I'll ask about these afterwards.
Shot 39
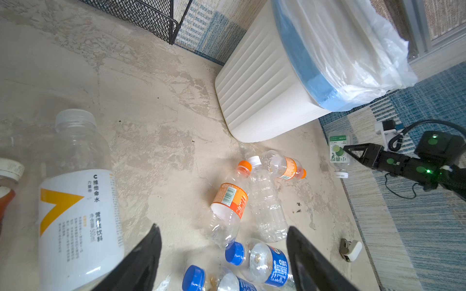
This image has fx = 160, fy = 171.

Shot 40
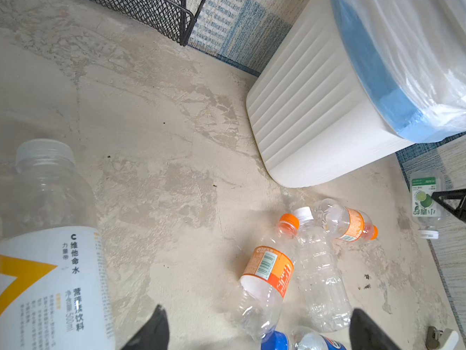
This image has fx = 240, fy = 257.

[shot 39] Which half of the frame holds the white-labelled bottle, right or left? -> Left
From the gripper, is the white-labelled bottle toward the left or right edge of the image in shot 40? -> Left
